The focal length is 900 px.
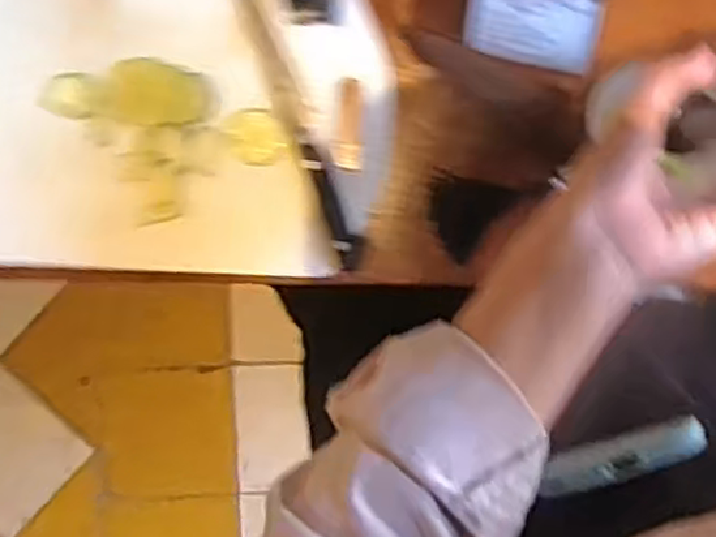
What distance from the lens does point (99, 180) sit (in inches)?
25.63

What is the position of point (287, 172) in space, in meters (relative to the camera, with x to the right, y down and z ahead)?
(-0.047, -0.066, 0.619)

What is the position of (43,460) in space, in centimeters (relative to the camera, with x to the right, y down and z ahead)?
(-49.2, 30.2, 150.8)

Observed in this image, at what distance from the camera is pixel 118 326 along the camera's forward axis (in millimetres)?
1456

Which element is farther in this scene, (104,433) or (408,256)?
(104,433)

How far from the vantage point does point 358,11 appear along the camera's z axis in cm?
60.0

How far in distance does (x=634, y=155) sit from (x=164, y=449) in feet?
4.077

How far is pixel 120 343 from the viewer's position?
1461 millimetres

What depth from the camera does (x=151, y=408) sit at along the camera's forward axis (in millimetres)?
1486

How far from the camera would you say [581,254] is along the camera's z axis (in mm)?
376

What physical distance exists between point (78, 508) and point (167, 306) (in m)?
0.365

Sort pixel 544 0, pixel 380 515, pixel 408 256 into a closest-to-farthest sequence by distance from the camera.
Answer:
pixel 380 515 < pixel 544 0 < pixel 408 256

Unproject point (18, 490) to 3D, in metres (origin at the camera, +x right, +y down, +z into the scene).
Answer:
(-0.533, 0.351, 1.524)

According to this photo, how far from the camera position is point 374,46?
0.608m

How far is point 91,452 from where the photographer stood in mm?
1497

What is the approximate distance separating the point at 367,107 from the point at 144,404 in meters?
0.989

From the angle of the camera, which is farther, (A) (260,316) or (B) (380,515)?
(A) (260,316)

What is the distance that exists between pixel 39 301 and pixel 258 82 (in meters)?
0.952

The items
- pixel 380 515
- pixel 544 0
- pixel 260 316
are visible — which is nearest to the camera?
pixel 380 515

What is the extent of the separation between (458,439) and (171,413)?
3.901ft

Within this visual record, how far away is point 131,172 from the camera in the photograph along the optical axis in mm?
640

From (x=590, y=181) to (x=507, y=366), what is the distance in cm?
9.2

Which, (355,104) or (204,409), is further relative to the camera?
(204,409)
